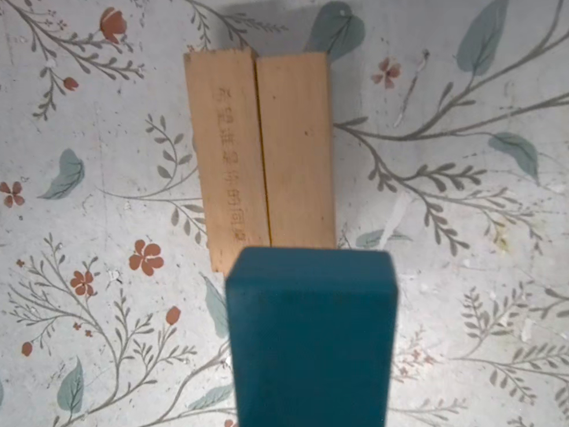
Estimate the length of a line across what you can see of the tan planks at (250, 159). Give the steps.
True size ≈ 5.0 cm
Edges: (197, 163), (332, 155)
Size in the image = √((332 - 197)² + (163 - 155)²) = 135 px
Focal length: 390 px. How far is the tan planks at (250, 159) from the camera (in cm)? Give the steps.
Depth = focal length × true size / size in the image = 390 × 5.0 / 135 = 14.4 cm
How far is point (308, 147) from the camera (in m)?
0.139
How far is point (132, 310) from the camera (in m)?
0.194
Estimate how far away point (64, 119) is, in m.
0.174
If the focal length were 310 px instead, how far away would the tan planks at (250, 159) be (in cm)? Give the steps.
Depth = focal length × true size / size in the image = 310 × 5.0 / 135 = 11.5 cm
